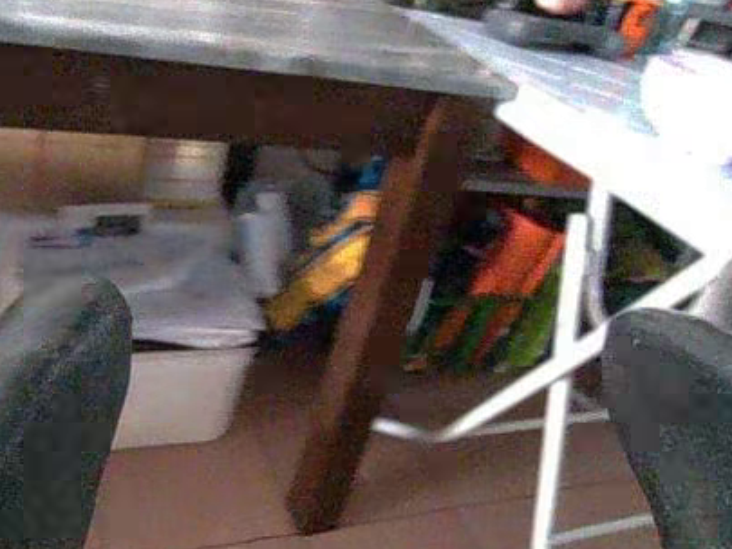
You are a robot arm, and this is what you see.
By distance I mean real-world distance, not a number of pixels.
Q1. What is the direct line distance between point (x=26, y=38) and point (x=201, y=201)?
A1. 72.6 cm.

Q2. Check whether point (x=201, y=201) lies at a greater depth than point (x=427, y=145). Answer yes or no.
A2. Yes.

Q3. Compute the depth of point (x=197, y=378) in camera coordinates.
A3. 107.2 cm.

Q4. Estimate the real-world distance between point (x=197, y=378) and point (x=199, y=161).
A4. 35.4 cm.

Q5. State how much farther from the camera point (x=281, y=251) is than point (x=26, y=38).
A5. 72.1 cm.

